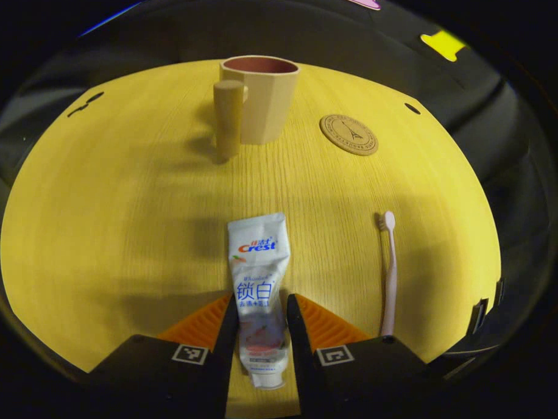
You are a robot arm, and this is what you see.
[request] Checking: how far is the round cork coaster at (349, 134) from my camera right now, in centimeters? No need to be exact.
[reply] Its depth is about 25 centimeters.
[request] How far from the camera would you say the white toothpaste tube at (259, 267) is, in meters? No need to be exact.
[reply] Looks like 0.13 meters.
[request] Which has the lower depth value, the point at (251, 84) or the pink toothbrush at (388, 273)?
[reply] That would be the point at (251, 84).
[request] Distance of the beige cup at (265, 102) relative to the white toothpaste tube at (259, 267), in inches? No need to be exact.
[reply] Estimated: 6 inches.
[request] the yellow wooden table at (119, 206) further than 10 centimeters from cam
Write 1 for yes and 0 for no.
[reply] 1
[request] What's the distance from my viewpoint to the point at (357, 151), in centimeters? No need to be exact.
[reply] I'd estimate 23 centimeters.
